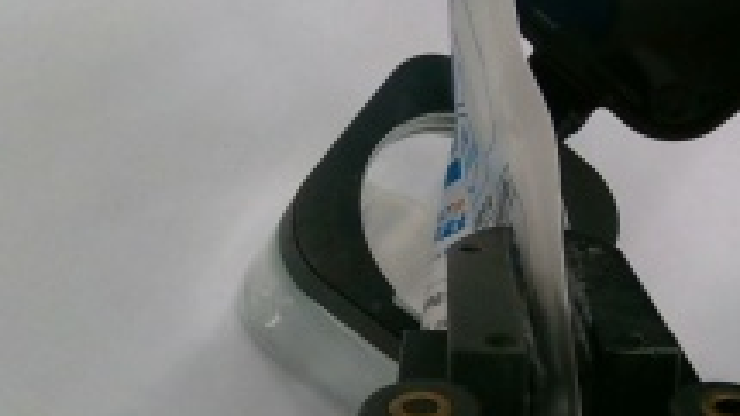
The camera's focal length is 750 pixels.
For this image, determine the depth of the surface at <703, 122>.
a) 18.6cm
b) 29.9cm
a)
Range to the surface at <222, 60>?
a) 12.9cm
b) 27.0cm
b)
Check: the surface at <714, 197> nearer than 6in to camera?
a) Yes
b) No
b)
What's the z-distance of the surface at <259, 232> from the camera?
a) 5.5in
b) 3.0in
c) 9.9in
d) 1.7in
c)
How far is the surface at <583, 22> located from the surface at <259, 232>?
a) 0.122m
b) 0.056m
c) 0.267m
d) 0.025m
a)
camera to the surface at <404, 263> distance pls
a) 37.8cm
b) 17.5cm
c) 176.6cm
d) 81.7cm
b)
